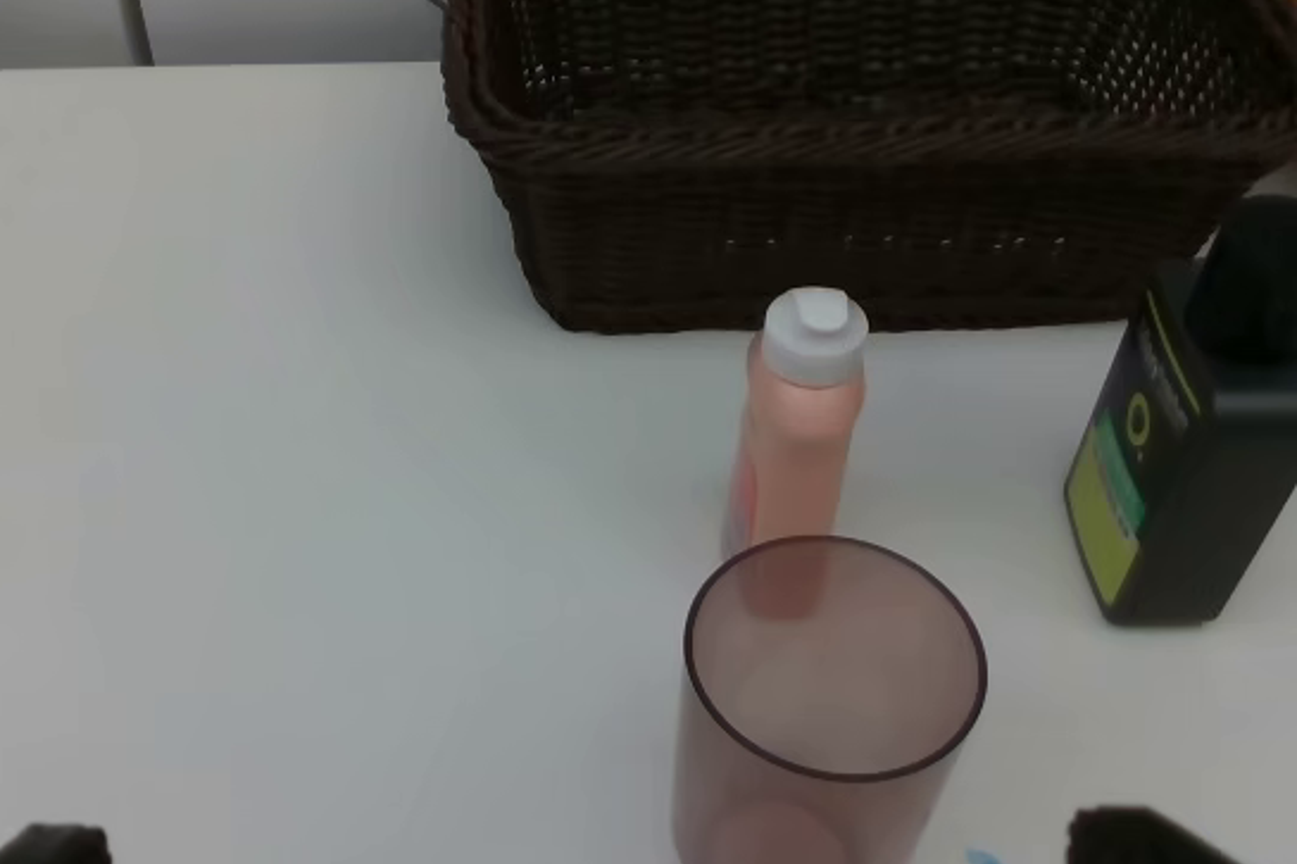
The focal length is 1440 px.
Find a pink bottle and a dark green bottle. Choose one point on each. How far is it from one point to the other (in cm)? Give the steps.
Pink bottle: pixel (798, 441), depth: about 40.7 cm
Dark green bottle: pixel (1183, 467), depth: about 40.4 cm
Difference in the image plane: about 10.6 cm
Depth difference = 40.7 - 40.4 = 0.3 cm
Distance = sqrt(difference in the image plane^2 + depth difference^2) = sqrt(10.6^2 + 0.3^2) = 10.6 cm
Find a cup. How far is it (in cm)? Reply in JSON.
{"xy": [826, 729], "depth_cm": 40.6}
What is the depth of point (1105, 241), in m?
0.502
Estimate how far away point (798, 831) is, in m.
0.343
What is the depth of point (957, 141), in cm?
45.6
